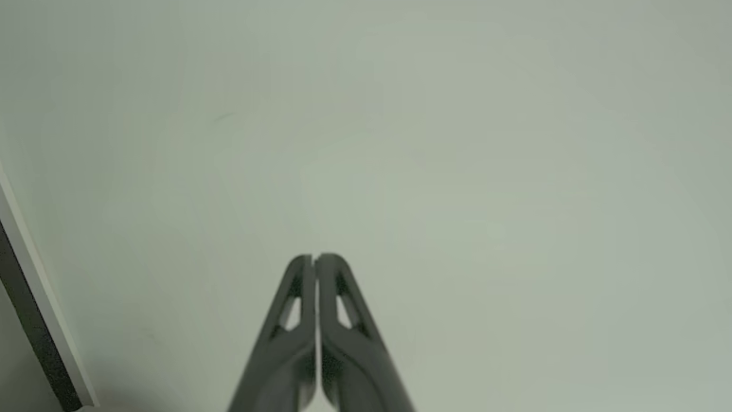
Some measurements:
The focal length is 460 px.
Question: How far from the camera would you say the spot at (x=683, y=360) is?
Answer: From where the picture was taken, the spot at (x=683, y=360) is about 76.5 cm away.

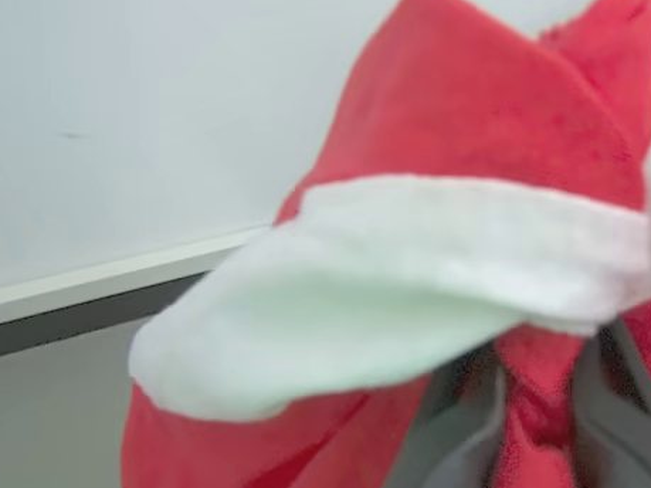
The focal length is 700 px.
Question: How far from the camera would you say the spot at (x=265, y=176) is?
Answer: From where the picture was taken, the spot at (x=265, y=176) is about 60.6 cm away.

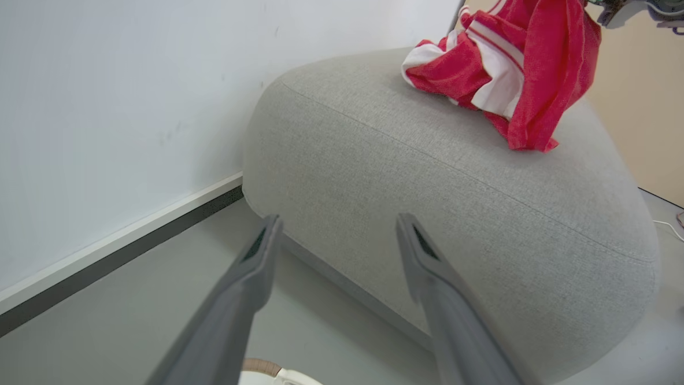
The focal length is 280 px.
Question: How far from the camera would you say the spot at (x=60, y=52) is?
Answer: From where the picture was taken, the spot at (x=60, y=52) is about 26.9 cm away.

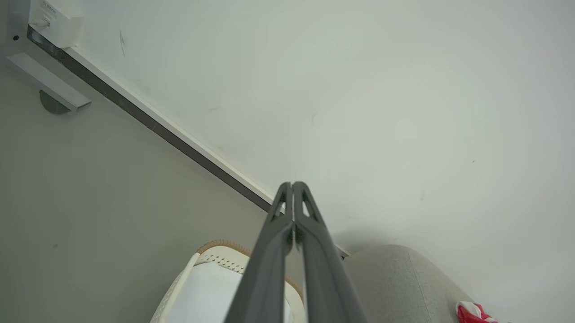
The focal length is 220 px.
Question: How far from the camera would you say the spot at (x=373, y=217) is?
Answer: From where the picture was taken, the spot at (x=373, y=217) is about 74.5 cm away.

